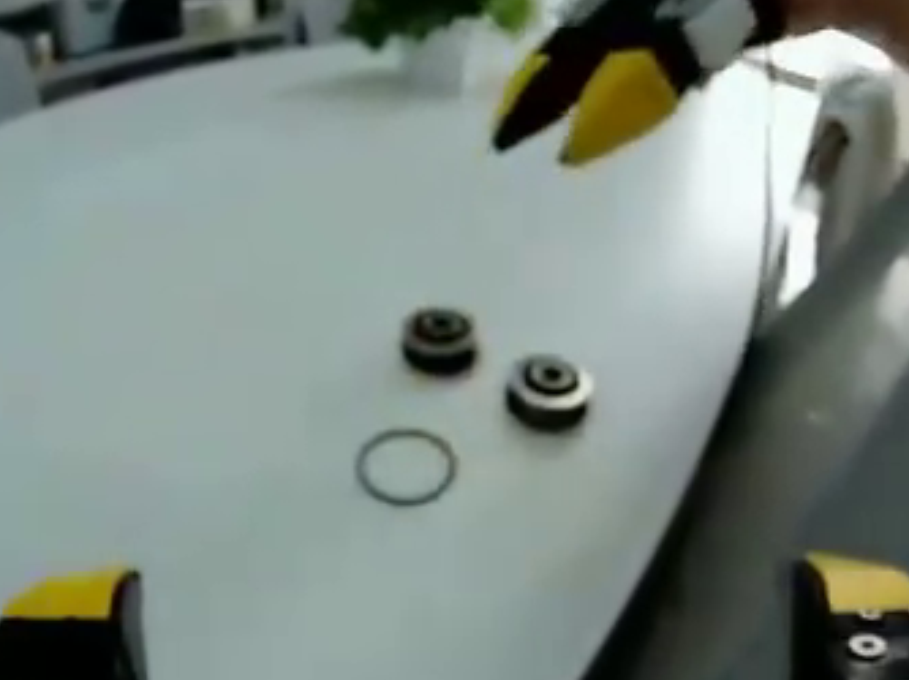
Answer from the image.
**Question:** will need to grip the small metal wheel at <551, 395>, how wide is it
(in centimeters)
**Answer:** Approximately 4.2 centimeters.

